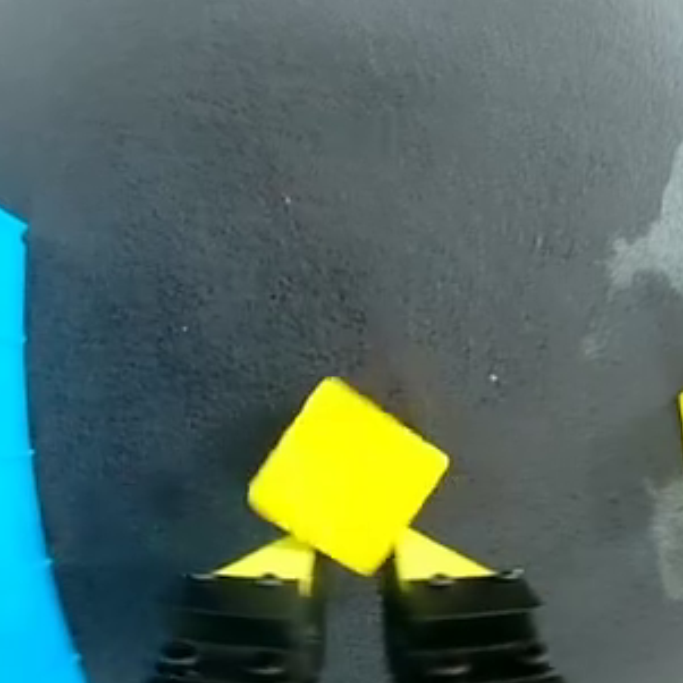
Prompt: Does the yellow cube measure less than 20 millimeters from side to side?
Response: No

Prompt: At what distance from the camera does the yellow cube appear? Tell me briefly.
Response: Its depth is about 101 millimeters.

